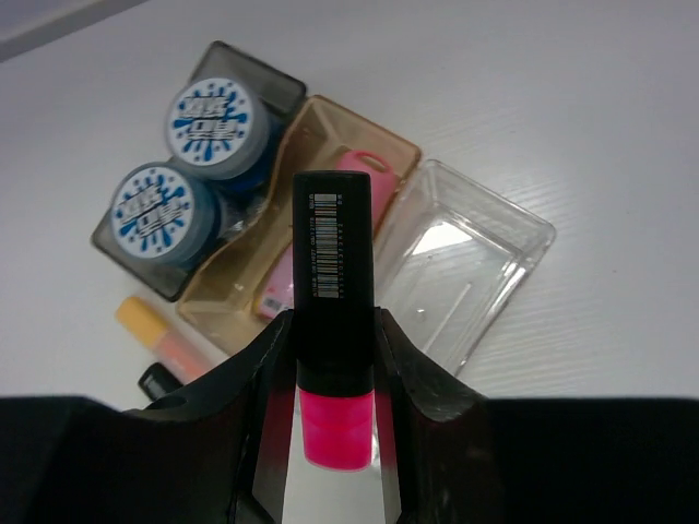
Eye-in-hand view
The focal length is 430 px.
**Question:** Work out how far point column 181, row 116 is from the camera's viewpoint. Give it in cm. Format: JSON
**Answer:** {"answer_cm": 27.0}

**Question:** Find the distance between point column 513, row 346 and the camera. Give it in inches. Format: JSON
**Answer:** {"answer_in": 10.8}

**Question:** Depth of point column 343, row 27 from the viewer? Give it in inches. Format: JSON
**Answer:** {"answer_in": 13.2}

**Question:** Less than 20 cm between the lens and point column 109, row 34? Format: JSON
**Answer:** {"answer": false}

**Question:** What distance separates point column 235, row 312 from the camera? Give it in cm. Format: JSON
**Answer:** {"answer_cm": 31.7}

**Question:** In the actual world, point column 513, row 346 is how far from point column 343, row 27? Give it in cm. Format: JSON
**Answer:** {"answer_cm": 26.9}

